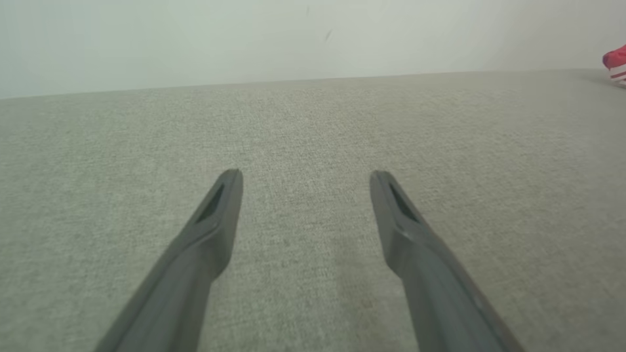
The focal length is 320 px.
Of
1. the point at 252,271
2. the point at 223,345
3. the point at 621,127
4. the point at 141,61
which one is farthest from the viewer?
the point at 141,61

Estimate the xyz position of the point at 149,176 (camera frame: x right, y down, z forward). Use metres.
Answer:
(-0.084, 0.000, 0.160)

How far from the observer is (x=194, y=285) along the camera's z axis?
7.1 cm

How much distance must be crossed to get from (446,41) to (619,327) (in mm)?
531

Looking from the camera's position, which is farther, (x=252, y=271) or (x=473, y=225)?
(x=473, y=225)

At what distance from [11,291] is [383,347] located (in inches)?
5.20

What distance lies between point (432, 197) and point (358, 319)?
0.079 metres

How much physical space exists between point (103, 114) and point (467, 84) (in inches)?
12.71

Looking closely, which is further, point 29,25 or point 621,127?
point 29,25

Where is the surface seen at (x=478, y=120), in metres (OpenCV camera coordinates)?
(0.123, -0.041, 0.242)

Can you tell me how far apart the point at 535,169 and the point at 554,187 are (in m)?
0.017

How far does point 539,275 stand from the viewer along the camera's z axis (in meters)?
0.131

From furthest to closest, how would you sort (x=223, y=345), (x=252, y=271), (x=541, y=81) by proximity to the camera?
(x=541, y=81) → (x=252, y=271) → (x=223, y=345)

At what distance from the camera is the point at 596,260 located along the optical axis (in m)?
0.140

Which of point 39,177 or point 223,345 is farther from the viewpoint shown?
point 39,177

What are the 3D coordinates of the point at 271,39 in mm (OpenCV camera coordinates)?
(-61, -201, 459)

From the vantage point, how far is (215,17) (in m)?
0.420

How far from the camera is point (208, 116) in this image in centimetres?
22.2

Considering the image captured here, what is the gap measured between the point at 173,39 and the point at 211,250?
0.429 meters

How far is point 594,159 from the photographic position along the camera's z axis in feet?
0.680

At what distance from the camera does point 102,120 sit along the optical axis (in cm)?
21.0

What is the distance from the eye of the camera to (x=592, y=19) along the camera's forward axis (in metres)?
0.615

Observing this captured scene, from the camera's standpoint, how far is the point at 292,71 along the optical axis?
0.495 m
